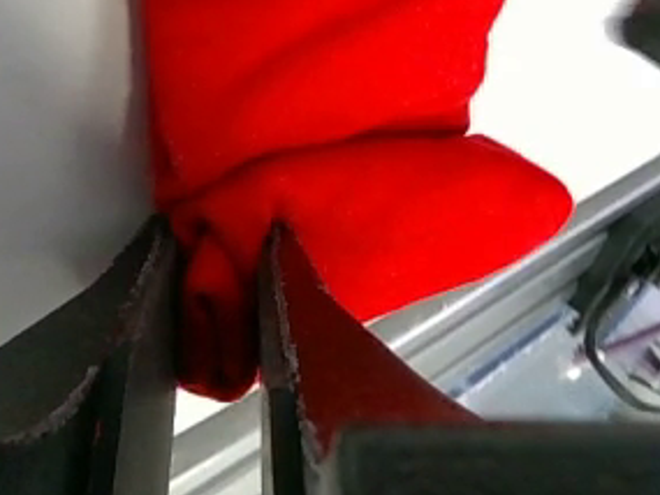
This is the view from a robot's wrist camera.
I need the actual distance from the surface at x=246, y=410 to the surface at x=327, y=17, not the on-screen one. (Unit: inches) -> approx. 4.8 in
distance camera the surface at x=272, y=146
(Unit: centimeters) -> approx. 14.2 cm
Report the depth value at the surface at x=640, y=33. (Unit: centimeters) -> approx. 15.9 cm
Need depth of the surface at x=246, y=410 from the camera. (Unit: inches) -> approx. 9.0 in
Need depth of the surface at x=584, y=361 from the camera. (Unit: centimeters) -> approx. 51.5 cm
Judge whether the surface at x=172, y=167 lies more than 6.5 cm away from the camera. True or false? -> true
